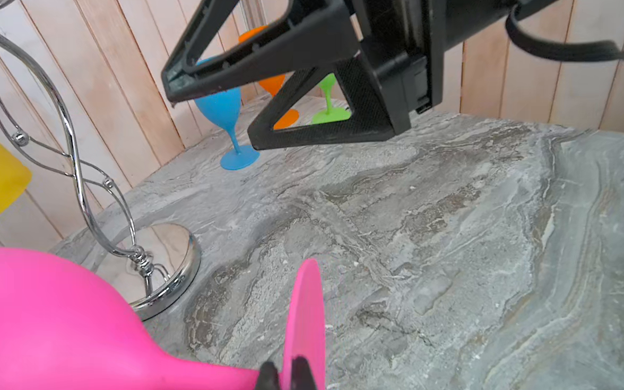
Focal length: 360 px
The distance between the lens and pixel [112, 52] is 59.7 cm.
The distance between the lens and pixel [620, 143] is 49.2 cm.
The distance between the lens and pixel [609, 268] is 36.8 cm.
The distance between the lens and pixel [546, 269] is 37.7 cm.
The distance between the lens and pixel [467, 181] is 48.9 cm.
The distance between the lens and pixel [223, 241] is 49.1 cm.
